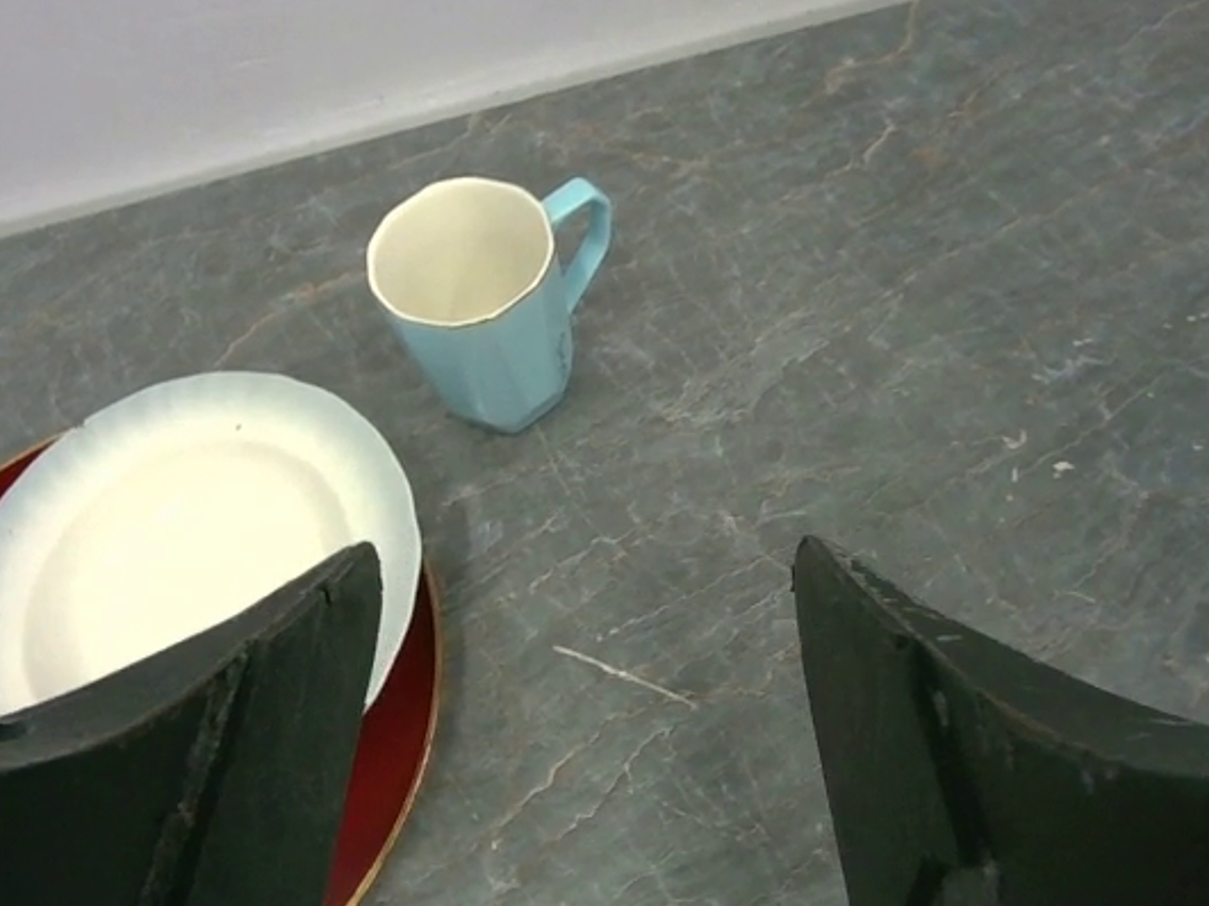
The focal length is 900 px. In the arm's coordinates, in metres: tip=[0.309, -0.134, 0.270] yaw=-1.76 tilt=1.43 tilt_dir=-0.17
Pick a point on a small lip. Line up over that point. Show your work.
Small lip: pixel (445, 187)
Where the gripper would land: (663, 822)
Gap right in the picture ~ -0.082 m
Gap up in the picture ~ 0.247 m
Picture right, in the arm's axes = (cos(yaw), sin(yaw)) = (cos(-1.76), sin(-1.76)) = (-0.188, -0.982)
Picture up, in the arm's axes = (-sin(yaw), cos(yaw)) = (0.982, -0.188)
Move = gap right * picture right + gap up * picture up = -0.082 * (-0.188, -0.982) + 0.247 * (0.982, -0.188) = (0.258, 0.034) m
Target = tip + move = (0.309, -0.134) + (0.258, 0.034) = (0.567, -0.100) m
Length of the move = sqrt(0.258**2 + 0.034**2) = 0.260 m
Lined up before moving (within 0.02 m)? 0.260 >= 0.02, so no
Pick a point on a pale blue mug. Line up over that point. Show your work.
Pale blue mug: pixel (472, 285)
Where the gripper would land: (663, 822)
Gap right in the picture ~ -0.078 m
Gap up in the picture ~ 0.228 m
Picture right, in the arm's axes = (cos(yaw), sin(yaw)) = (cos(-1.76), sin(-1.76)) = (-0.188, -0.982)
Picture up, in the arm's axes = (-sin(yaw), cos(yaw)) = (0.982, -0.188)
Move = gap right * picture right + gap up * picture up = -0.078 * (-0.188, -0.982) + 0.228 * (0.982, -0.188) = (0.239, 0.034) m
Target = tip + move = (0.309, -0.134) + (0.239, 0.034) = (0.548, -0.100) m
Length of the move = sqrt(0.239**2 + 0.034**2) = 0.241 m
Lined up before moving (within 0.02 m)? 0.241 >= 0.02, so no
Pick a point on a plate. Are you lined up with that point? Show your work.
Plate: pixel (203, 490)
Where the gripper would land: (663, 822)
Gap right in the picture ~ -0.208 m
Gap up in the picture ~ 0.142 m
Picture right, in the arm's axes = (cos(yaw), sin(yaw)) = (cos(-1.76), sin(-1.76)) = (-0.188, -0.982)
Picture up, in the arm's axes = (-sin(yaw), cos(yaw)) = (0.982, -0.188)
Move = gap right * picture right + gap up * picture up = -0.208 * (-0.188, -0.982) + 0.142 * (0.982, -0.188) = (0.179, 0.178) m
Target = tip + move = (0.309, -0.134) + (0.179, 0.178) = (0.488, 0.044) m
Length of the move = sqrt(0.179**2 + 0.178**2) = 0.252 m
Lined up (within 0.02 m)? 0.252 >= 0.02, so no
